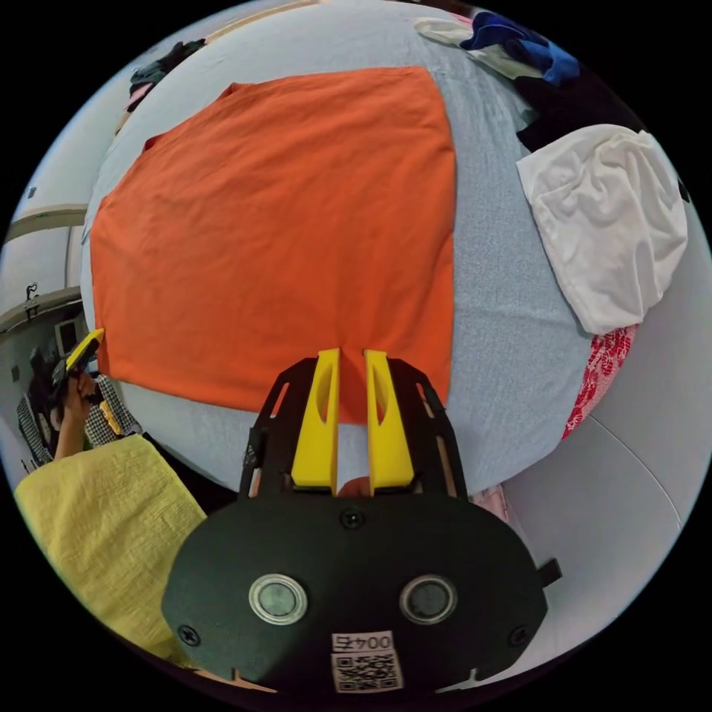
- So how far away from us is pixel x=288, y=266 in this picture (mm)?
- 197 mm
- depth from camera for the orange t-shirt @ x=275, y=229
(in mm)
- 185 mm
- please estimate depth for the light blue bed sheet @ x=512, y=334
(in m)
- 0.202 m
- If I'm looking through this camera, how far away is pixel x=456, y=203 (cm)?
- 16.3 cm
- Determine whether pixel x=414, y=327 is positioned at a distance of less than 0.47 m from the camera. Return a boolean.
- true
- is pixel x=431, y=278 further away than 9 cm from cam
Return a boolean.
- true
